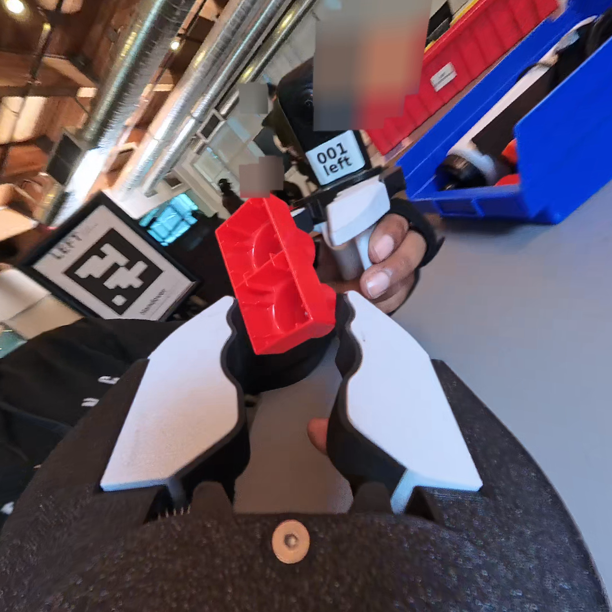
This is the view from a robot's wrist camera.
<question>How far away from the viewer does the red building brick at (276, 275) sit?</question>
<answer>Maybe 13.1 centimeters.</answer>
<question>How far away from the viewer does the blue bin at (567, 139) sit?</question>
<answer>Maybe 26.3 centimeters.</answer>
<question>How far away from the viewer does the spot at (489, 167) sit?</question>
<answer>Maybe 37.8 centimeters.</answer>
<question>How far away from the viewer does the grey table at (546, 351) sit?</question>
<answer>Maybe 21.4 centimeters.</answer>
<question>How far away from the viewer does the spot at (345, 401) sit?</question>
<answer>Maybe 7.8 centimeters.</answer>
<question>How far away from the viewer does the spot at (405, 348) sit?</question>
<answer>Maybe 9.7 centimeters.</answer>
